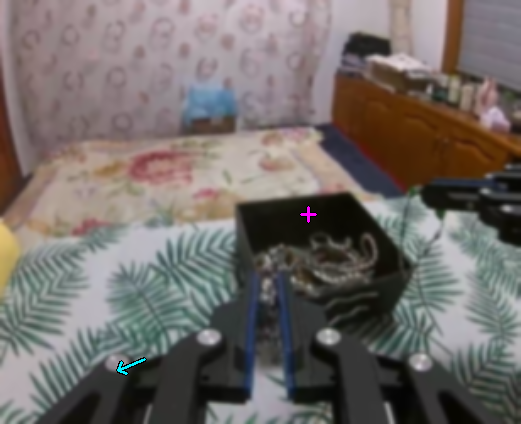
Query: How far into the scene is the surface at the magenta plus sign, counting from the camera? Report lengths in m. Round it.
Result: 0.3
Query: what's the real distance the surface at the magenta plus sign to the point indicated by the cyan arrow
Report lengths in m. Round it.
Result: 0.3
